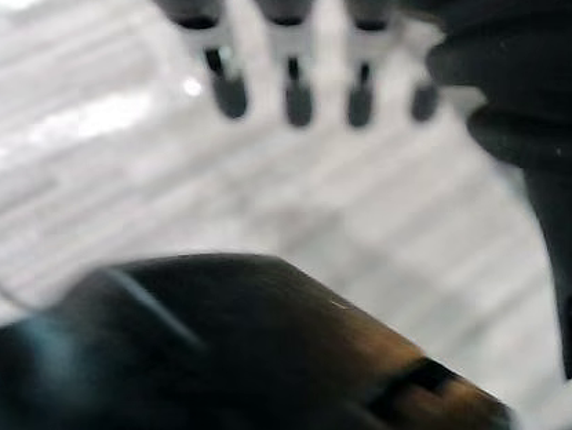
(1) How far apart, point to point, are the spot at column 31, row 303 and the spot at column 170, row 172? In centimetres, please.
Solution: I get 24.1 cm.
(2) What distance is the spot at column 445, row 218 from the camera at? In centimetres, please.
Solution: Maybe 60.8 cm.
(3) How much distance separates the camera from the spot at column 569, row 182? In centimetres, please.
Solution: I'd estimate 6.1 cm.
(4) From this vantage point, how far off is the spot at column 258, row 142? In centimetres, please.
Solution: It's 63.0 cm away.
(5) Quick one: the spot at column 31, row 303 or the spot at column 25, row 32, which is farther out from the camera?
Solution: The spot at column 25, row 32 is more distant.
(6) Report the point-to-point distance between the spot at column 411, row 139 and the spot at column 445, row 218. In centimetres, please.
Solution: Straight line: 13.3 cm.
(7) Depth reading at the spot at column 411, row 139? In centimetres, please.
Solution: About 63.9 cm.
